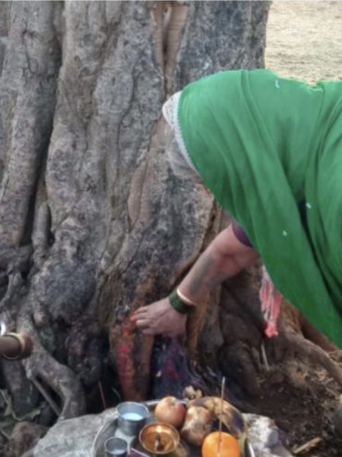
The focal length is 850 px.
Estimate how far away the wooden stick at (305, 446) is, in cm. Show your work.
Edges: (293, 453), (322, 437)
Physical size ≈ 13.0 cm
Apparent size = sqrt((322 - 293)^2 + (453 - 437)^2) = 33 px
Depth = focal length * physical size / apparent size = 850 * 13.0 / 33 = 334.8 cm
